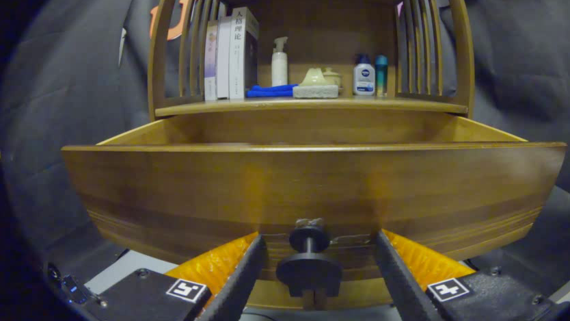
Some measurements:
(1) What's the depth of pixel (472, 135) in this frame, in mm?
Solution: 228 mm.
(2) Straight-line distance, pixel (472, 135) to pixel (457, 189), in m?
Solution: The distance is about 0.192 m.
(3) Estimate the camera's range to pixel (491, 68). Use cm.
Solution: That's 48.9 cm.
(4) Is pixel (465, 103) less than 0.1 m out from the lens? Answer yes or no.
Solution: no
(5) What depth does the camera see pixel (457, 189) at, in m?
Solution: 0.120 m or so.
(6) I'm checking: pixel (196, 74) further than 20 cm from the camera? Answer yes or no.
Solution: yes
